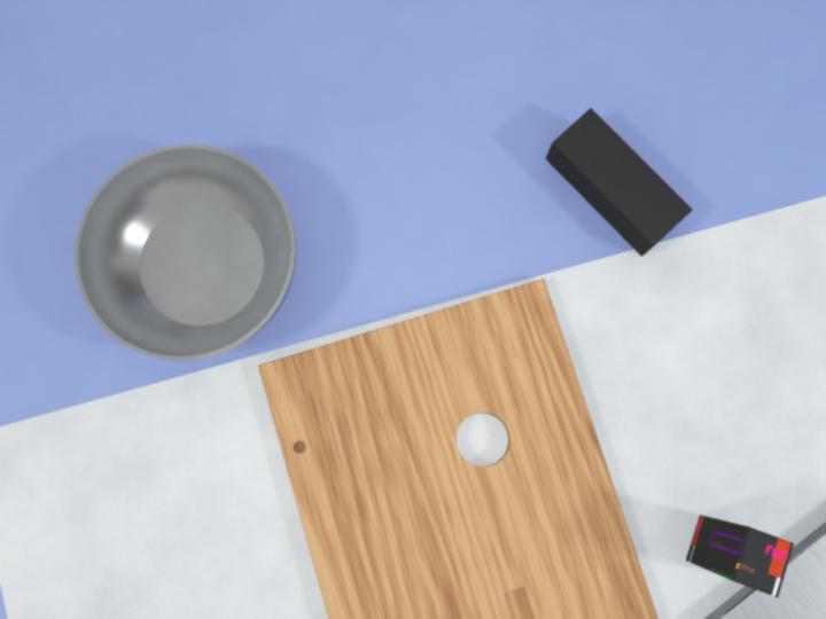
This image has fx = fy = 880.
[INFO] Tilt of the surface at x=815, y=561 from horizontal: 0 degrees
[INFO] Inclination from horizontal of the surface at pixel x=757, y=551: 0 degrees
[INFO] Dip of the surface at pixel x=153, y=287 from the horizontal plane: 0 degrees
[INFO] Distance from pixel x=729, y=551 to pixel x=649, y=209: 14 centimeters
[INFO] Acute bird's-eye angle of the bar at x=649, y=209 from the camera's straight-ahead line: 38 degrees
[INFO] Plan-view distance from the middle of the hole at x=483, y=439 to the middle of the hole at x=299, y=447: 8 centimeters
